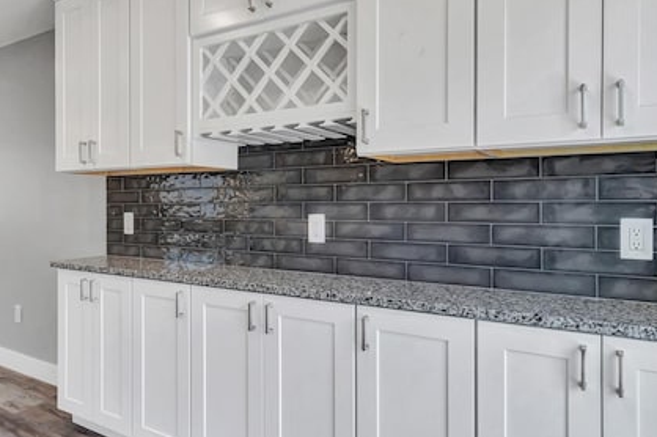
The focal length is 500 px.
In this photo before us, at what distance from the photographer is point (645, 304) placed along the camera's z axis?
63.4 inches

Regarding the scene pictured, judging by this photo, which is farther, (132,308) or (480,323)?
(132,308)

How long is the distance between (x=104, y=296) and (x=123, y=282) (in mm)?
173

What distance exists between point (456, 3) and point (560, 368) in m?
1.11

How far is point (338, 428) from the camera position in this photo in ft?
5.76

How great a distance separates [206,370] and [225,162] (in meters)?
0.94

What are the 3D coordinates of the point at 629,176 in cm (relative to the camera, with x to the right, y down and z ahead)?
(95, -13, 164)

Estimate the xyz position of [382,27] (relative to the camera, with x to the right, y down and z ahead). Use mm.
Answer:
(180, -649, 1692)

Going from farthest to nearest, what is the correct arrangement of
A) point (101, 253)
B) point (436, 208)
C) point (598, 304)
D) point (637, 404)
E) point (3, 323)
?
point (3, 323) > point (101, 253) > point (436, 208) > point (598, 304) > point (637, 404)

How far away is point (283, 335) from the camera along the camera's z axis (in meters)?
1.86

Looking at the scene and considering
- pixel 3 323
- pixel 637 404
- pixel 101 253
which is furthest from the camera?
pixel 3 323

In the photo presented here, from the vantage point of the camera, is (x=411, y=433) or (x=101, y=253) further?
(x=101, y=253)

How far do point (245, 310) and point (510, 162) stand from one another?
112cm

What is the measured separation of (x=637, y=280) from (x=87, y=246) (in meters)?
2.92

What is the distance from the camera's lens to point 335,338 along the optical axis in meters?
1.75

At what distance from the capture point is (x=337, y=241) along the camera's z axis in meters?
2.18

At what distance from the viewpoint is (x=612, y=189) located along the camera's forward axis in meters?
1.66

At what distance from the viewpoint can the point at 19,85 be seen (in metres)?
3.42

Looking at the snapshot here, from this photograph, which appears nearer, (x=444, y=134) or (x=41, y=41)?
(x=444, y=134)

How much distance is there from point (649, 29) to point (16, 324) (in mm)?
4018

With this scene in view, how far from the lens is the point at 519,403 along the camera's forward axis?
1465 mm

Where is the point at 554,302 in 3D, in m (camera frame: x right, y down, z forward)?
(0.70, 0.26, 1.61)

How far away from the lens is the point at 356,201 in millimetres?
2128
